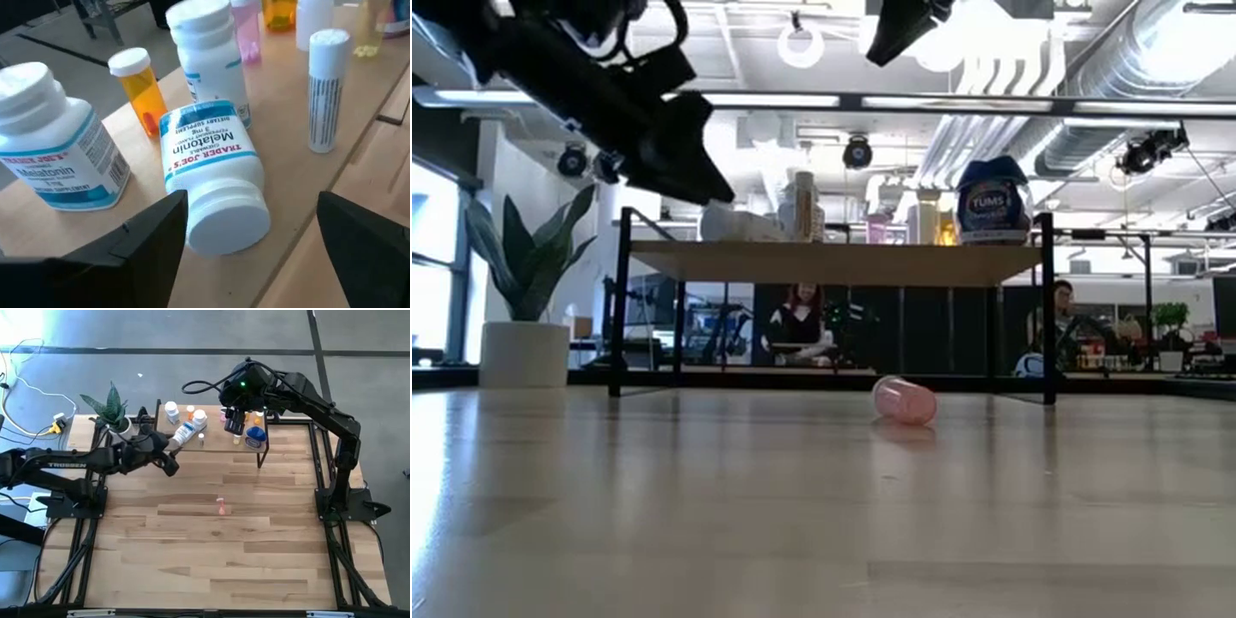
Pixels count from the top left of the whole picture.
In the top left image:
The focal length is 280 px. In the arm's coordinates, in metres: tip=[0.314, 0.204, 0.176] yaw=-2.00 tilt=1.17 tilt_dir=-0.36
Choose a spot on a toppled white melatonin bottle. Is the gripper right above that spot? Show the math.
Toppled white melatonin bottle: pixel (214, 175)
Going straight down, the gripper lands at: (267, 253)
Error right in the picture: about -0.021 m
Error up in the picture: about 0.024 m
Picture right, in the arm's axes = (cos(yaw), sin(yaw)) = (cos(-2.00), sin(-2.00)) = (-0.416, -0.909)
Picture up, in the arm's axes = (-sin(yaw), cos(yaw)) = (0.909, -0.416)
Move = error right * picture right + error up * picture up = -0.021 * (-0.416, -0.909) + 0.024 * (0.909, -0.416) = (0.031, 0.009) m
Target = tip + move = (0.314, 0.204) + (0.031, 0.009) = (0.345, 0.213) m
Length of the move = sqrt(0.031^2 + 0.009^2) = 0.032 m
Lined up (within 0.02 m)? 0.032 >= 0.02, so no
